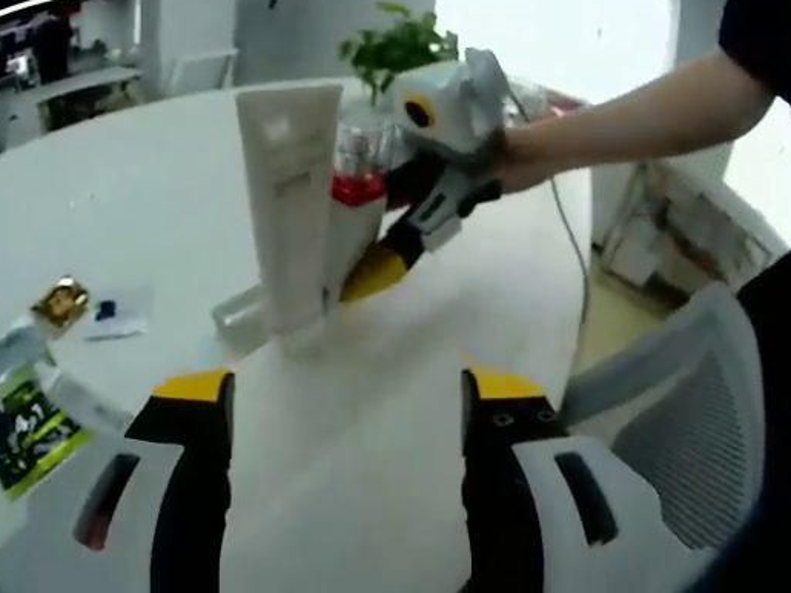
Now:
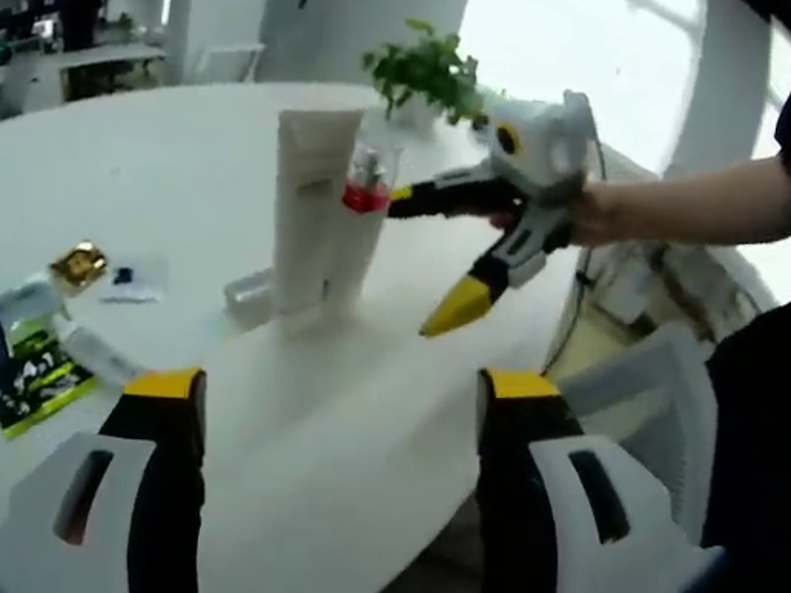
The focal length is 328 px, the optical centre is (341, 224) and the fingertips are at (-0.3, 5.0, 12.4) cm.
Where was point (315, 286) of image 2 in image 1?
[313, 298]
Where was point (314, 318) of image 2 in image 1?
[315, 335]
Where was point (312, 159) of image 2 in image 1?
[286, 150]
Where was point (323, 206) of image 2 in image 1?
[306, 204]
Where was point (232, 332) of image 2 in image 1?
[226, 360]
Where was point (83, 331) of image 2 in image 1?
[67, 378]
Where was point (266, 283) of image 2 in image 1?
[257, 301]
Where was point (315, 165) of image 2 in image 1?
[290, 157]
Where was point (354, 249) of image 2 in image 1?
[350, 249]
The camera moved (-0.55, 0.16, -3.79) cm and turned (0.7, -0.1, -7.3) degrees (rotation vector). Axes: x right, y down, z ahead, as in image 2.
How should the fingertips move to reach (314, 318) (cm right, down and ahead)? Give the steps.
In image 1: (315, 335)
Lens distortion: too large to triangulate
Depth ≈ 28.6 cm
Right of the camera ≈ -2.4 cm
Down from the camera ≈ 8.5 cm
Offset = (right, down, depth) - fingertips = (-2.4, 8.5, 28.6) - (-0.3, 5.0, 12.4) = (-2.1, 3.5, 16.2) cm
Between the fingers? no
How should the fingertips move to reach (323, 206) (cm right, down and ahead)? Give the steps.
In image 1: (306, 204)
Lens distortion: small
With the camera's turn undone = (306, 204) rotated by (-0.7, 0.1, 7.3) degrees = (309, 204)
Shift in x = 309 - 323 = -14 px
Pixels from centre = 309 - 341 = -32 px
Depth = (focal length × move right - pixels from centre × move ahead) / shift = (328 × (-0.55) - (-32) × (-3.79)) / (-14) = (-180.4 - 121.28) / (-14) = -301.68 / (-14) = 21.5 cm
Right of the camera = (x - centre x) × depth / focal length = (323 - 341) × 21.5 / 328 = -1.2 cm
Down from the camera = (y - centre y) × depth / focal length = (206 - 224) × 21.5 / 328 = -1.2 cm
Offset = (right, down, depth) - fingertips = (-1.2, -1.2, 21.5) - (-0.3, 5.0, 12.4) = (-0.9, -6.2, 9.1) cm
Between the fingers? no
